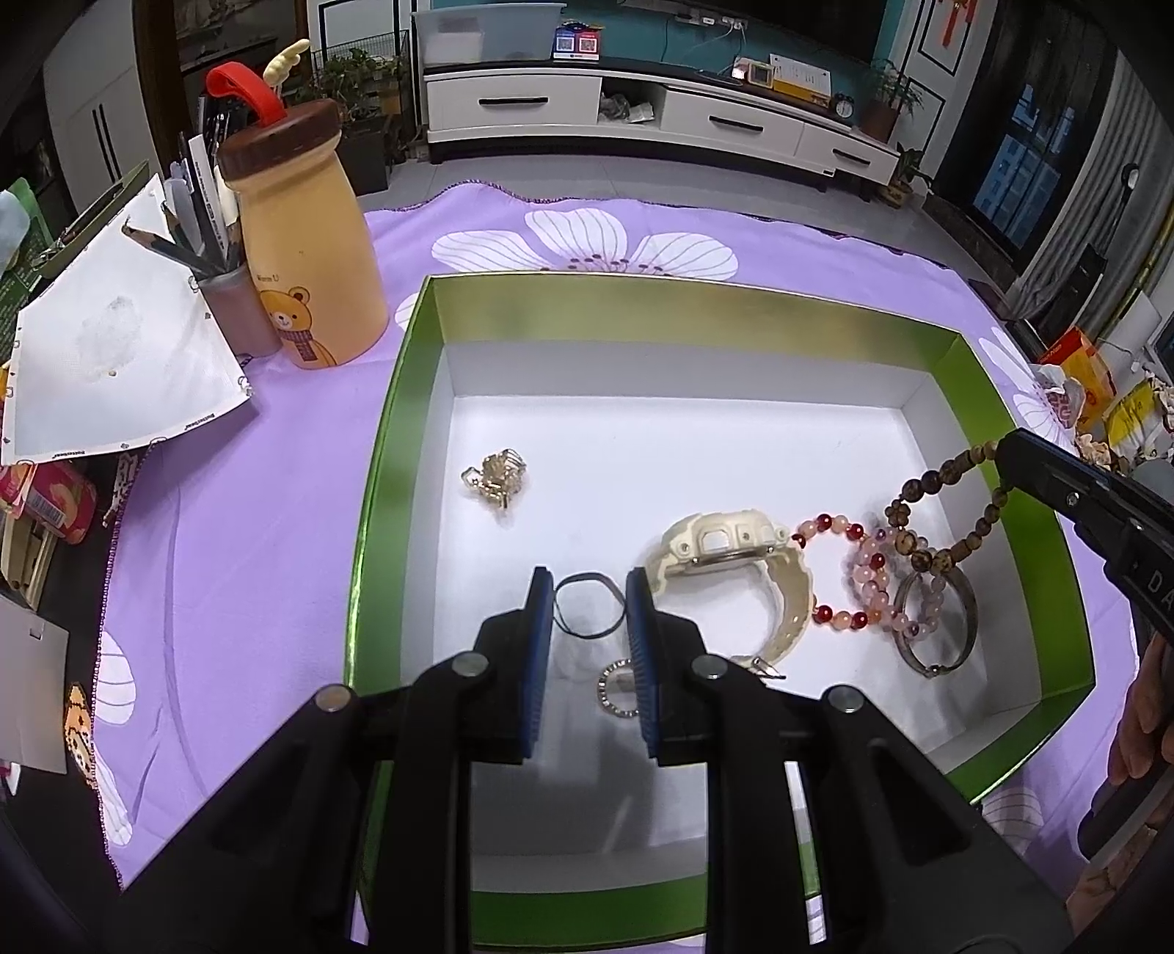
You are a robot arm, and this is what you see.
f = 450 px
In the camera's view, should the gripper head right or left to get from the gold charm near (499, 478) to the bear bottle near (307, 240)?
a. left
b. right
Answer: a. left
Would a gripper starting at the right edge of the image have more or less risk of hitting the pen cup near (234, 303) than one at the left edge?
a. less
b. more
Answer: a. less
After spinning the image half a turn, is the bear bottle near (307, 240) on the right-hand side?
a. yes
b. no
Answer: a. yes
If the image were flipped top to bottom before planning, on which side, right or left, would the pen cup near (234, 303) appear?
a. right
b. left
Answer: b. left
